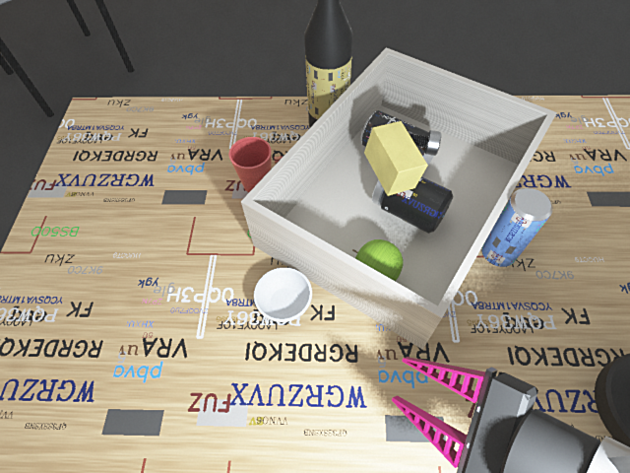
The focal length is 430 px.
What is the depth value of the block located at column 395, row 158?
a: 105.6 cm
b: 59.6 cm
b
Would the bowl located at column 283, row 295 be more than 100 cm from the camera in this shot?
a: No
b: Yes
a
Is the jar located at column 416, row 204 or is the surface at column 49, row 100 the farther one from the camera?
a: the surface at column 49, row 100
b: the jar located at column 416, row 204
a
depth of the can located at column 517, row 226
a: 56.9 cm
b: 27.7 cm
a
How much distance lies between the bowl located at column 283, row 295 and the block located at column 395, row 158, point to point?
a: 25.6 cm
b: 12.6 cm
a
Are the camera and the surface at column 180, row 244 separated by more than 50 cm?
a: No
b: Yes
b
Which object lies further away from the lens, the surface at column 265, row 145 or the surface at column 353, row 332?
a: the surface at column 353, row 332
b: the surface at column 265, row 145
b
